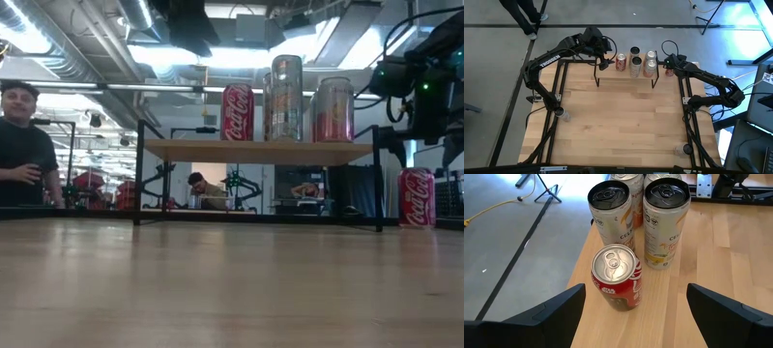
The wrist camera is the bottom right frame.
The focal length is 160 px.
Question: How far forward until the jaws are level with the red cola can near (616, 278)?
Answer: Close to 2.5 inches.

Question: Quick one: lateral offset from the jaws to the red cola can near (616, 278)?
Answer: Close to 0.6 inches left.

